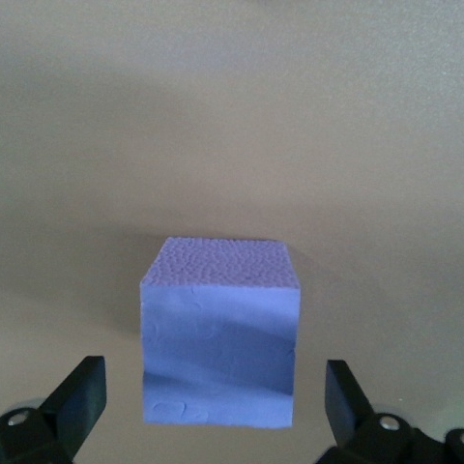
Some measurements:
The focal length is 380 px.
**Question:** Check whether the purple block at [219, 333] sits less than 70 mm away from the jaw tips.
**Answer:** Yes.

